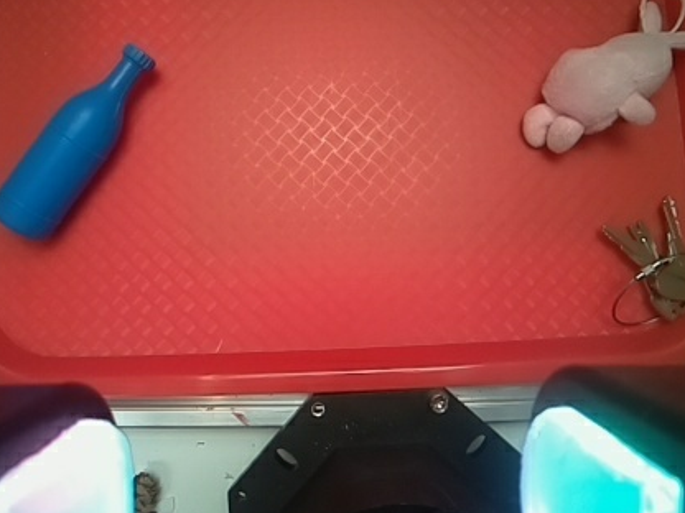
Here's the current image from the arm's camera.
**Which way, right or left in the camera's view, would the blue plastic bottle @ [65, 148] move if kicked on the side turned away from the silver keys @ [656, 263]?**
right

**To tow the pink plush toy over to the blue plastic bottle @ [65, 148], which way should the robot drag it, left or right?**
left

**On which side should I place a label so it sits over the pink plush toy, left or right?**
right

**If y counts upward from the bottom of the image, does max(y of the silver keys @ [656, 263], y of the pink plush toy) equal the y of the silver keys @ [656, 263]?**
no

